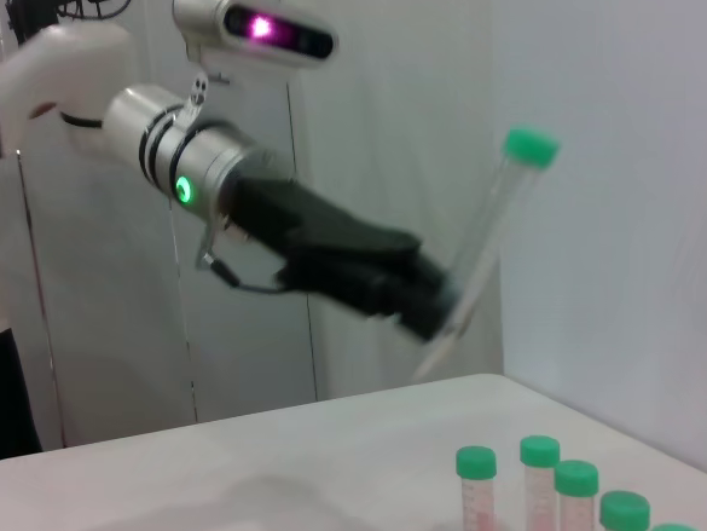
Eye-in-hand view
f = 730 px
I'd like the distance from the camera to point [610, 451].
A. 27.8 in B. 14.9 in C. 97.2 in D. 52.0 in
A
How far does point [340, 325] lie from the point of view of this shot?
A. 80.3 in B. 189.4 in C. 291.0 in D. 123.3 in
A
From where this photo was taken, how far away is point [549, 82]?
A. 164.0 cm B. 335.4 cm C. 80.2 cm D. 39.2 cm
C
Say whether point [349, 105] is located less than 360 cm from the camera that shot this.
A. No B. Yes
B
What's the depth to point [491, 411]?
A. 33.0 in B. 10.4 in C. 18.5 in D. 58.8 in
A
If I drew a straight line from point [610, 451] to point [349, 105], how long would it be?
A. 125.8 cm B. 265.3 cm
A
